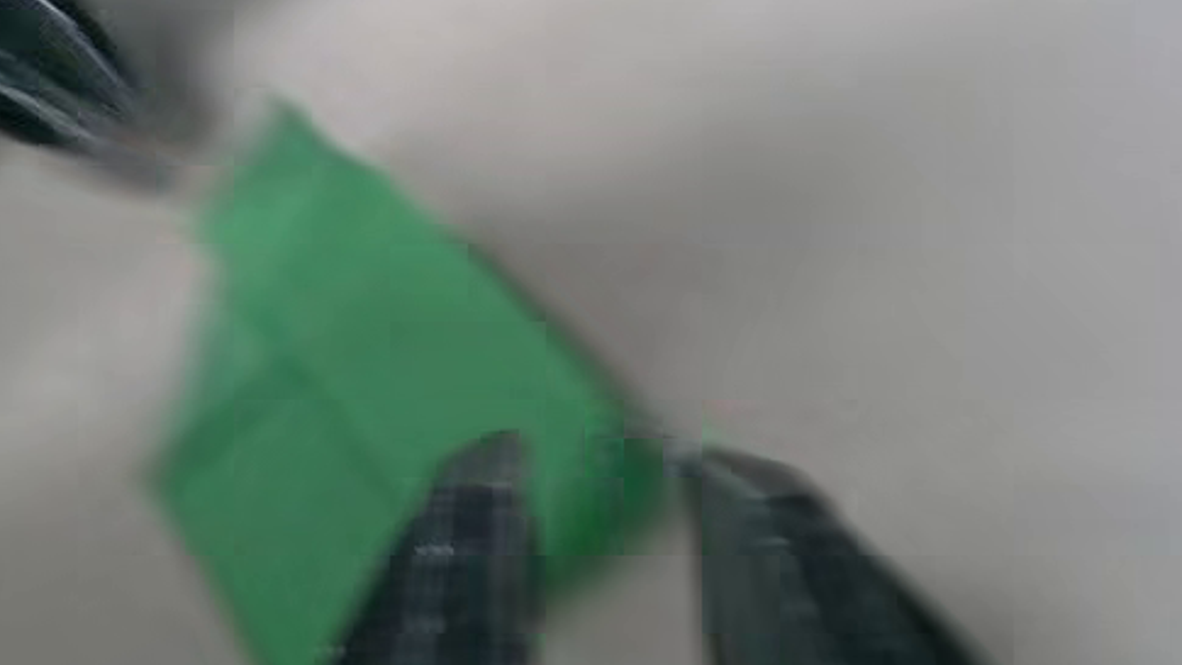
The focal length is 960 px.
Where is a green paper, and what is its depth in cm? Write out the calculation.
Position in the image: (364, 347)
Edges: (158, 494), (517, 297)
Size in the image = sqrt((517 - 158)^2 + (494 - 297)^2) = 409 px
Physical size ≈ 7.7 cm
Distance = focal length * physical size / size in the image = 960 * 7.7 / 409 = 18.1 cm
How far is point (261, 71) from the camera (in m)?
0.23
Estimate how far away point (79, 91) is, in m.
0.20
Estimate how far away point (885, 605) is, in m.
0.07
